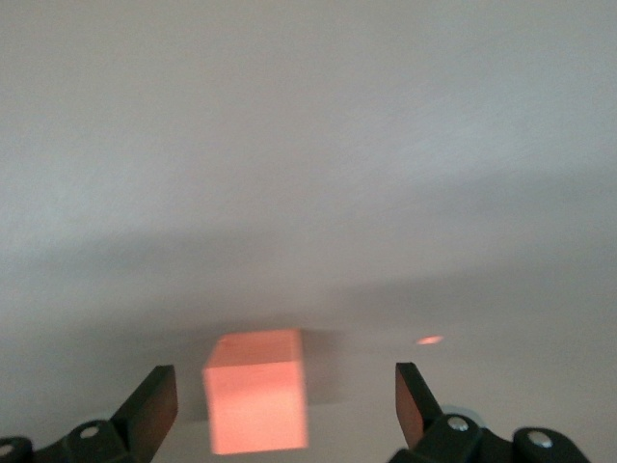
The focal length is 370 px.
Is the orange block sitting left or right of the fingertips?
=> left
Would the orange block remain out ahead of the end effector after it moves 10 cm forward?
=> No
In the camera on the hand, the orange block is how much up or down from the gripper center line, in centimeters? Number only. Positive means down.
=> 3.9
